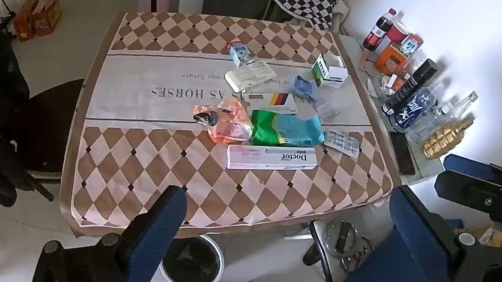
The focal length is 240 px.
Taking depth into account, the small carton at x=328, y=70 and the white box at x=241, y=157 are 38.5 centimetres apart.
The breadth of the small carton at x=328, y=70 is about 11.8 centimetres.
Depth-wise, of the small carton at x=328, y=70 and the white box at x=241, y=157, the nearer is the white box.
